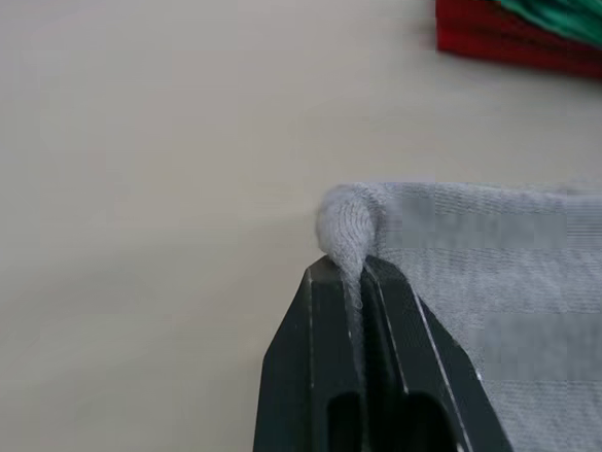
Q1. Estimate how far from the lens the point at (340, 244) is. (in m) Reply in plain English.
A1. The distance between the lens and the point at (340, 244) is 0.085 m.

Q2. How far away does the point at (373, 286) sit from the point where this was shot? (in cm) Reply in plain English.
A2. The point at (373, 286) appears at a camera distance of 7.4 cm.

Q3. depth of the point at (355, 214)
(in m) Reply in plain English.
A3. From the viewpoint of this photo, the point at (355, 214) is 0.090 m away.

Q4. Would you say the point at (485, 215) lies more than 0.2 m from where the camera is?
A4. No

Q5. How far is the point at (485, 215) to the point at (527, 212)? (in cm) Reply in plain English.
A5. The point at (485, 215) and the point at (527, 212) sit about 1.3 cm from each other.

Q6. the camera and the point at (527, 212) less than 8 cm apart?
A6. No

